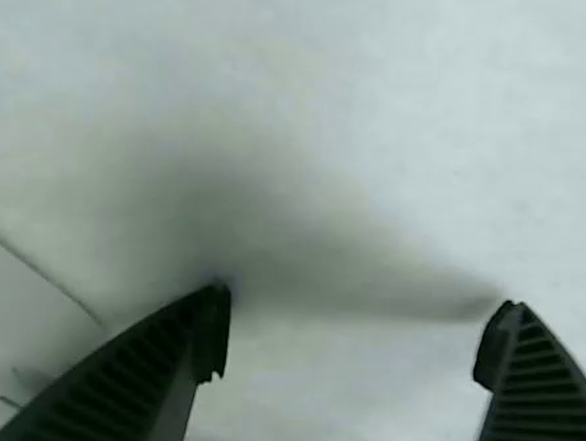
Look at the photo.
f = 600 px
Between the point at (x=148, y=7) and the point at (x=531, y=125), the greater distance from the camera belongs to the point at (x=531, y=125).
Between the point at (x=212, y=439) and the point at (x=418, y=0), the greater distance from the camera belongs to the point at (x=212, y=439).
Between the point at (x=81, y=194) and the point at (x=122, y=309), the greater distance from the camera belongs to the point at (x=122, y=309).
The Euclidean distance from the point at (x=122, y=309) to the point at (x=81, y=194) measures 3.8 centimeters.
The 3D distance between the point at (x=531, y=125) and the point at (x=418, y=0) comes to 3.2 centimeters.
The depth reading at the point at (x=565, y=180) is 11.5 centimeters.
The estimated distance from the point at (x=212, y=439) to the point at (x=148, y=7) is 14.5 centimeters.
